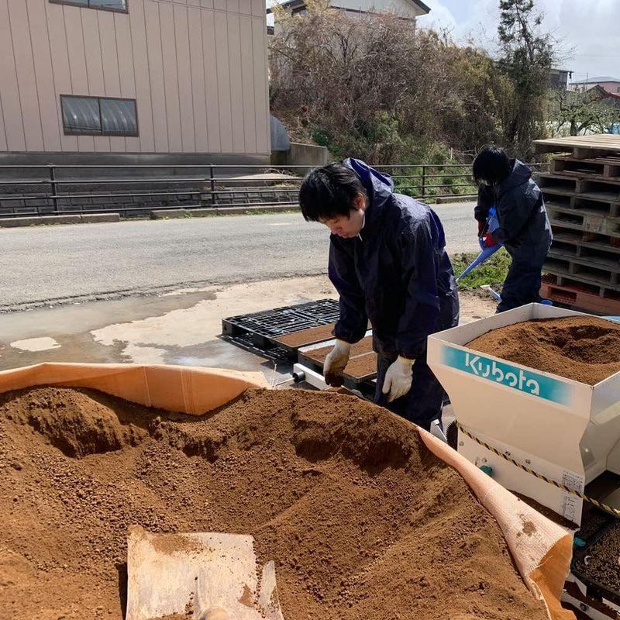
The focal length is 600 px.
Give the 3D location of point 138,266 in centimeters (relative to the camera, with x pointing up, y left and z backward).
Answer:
(60, 235, -820)

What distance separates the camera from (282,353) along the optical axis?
4.95m

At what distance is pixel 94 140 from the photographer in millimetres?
14469

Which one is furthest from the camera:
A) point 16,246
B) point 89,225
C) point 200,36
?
point 200,36

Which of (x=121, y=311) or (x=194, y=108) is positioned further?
(x=194, y=108)

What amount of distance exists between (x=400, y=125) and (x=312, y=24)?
15.6ft

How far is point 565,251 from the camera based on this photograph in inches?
223

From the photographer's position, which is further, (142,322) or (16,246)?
(16,246)

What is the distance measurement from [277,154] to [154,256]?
1160cm

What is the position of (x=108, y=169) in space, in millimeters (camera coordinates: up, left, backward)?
(3458, 4964, -14703)

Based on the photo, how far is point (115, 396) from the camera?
261 centimetres

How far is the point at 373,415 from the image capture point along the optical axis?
7.28 feet

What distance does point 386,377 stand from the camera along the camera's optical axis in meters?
2.77

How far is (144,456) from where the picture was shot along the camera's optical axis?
2.46 metres

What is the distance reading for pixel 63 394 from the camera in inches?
98.3

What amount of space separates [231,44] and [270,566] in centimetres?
1615

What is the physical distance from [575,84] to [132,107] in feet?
129

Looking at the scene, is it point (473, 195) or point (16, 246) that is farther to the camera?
point (473, 195)

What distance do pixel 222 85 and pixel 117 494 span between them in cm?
1527

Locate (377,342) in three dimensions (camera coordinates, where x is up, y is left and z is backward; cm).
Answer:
(-16, -34, -296)

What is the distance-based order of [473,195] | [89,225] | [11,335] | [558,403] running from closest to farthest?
[558,403] < [11,335] < [89,225] < [473,195]

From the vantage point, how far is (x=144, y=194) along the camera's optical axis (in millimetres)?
13898

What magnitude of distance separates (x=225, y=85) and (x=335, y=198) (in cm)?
1495
